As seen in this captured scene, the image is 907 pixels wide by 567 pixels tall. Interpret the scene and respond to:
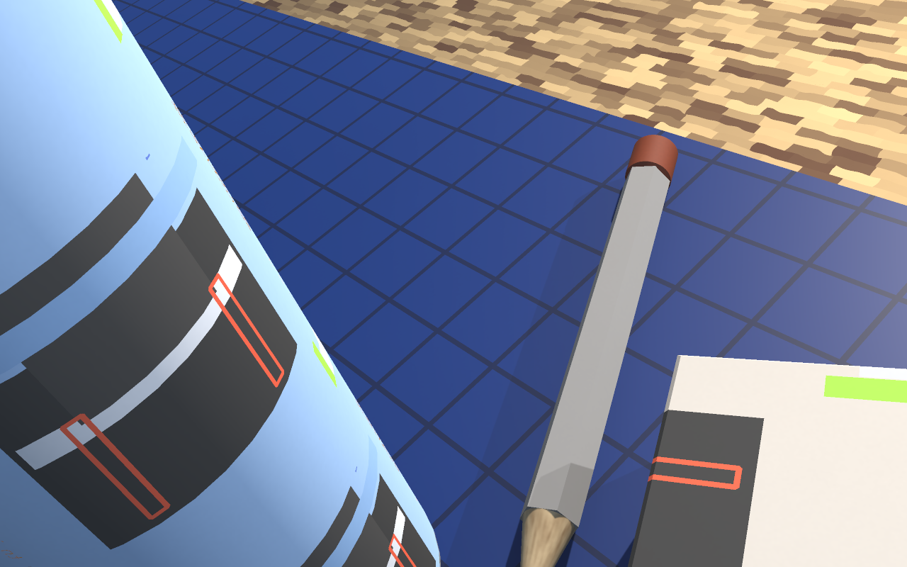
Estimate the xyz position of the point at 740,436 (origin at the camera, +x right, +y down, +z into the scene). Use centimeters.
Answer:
(4.2, 2.3, 13.3)

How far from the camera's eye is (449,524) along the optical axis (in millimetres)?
168

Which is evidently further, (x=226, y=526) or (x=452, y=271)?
(x=452, y=271)

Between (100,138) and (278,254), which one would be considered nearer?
(100,138)

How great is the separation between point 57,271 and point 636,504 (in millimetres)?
109

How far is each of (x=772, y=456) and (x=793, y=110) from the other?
4.133 ft

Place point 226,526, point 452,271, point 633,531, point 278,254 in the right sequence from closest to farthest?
1. point 226,526
2. point 633,531
3. point 452,271
4. point 278,254

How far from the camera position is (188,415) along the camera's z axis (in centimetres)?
10.0

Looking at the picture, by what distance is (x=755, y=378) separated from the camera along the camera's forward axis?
0.458 feet

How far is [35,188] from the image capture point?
0.08 m

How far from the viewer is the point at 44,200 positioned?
0.270ft

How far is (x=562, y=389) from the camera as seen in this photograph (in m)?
0.17

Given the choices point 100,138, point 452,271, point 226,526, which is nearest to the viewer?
point 100,138

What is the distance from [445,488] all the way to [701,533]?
0.202 feet

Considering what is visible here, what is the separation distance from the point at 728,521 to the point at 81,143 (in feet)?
0.31

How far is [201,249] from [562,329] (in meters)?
0.11

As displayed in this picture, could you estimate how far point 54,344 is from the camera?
0.285 feet

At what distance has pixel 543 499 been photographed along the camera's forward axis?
154 mm

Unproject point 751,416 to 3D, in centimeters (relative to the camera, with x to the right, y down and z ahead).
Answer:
(4.5, 2.0, 13.5)

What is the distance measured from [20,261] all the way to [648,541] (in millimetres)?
88

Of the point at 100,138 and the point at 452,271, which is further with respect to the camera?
the point at 452,271

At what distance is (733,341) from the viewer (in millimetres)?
178

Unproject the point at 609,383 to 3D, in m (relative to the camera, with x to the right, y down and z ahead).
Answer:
(0.029, 0.019, 0.171)
